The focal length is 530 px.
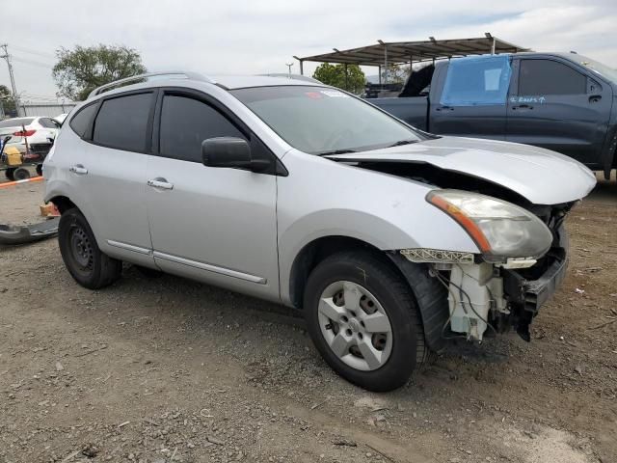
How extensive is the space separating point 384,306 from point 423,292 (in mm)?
214

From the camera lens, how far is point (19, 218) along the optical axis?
7.84 metres

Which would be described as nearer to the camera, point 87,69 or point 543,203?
point 543,203

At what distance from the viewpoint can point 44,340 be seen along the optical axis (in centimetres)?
378

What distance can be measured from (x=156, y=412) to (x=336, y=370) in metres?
1.00

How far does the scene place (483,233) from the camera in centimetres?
237

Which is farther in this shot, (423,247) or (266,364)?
(266,364)

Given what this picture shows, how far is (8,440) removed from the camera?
2.66 metres

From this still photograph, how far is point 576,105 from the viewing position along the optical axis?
6750 mm

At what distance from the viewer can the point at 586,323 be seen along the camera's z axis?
141 inches

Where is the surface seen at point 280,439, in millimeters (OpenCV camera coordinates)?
(-137, 999, 2561)

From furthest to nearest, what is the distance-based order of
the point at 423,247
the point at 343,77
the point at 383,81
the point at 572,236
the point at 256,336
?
the point at 343,77 > the point at 383,81 > the point at 572,236 > the point at 256,336 > the point at 423,247

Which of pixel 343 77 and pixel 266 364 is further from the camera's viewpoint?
pixel 343 77

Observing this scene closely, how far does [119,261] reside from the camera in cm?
468

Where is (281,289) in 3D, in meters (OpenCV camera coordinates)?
(-0.16, 0.34, 3.14)

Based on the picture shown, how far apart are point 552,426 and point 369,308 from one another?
3.39 ft

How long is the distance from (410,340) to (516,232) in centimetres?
72

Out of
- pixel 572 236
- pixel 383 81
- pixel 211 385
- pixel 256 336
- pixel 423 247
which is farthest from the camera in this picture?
pixel 383 81

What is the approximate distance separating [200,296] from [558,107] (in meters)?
5.25

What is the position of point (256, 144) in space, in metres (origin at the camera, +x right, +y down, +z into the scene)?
(-0.30, -0.52, 3.15)

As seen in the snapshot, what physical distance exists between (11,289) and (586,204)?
21.9ft

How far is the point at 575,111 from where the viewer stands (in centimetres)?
676

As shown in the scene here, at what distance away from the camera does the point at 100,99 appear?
177 inches
